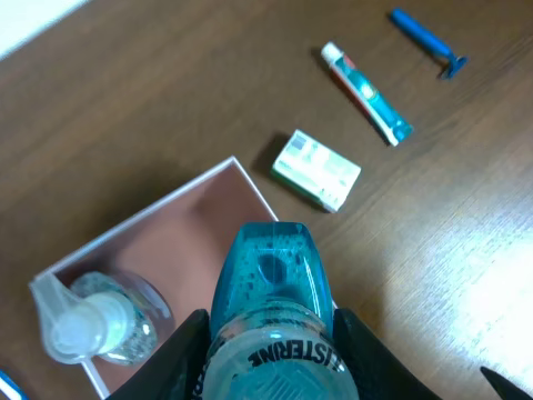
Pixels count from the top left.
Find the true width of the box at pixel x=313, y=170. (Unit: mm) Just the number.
57
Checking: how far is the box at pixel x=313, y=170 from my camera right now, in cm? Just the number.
39.4
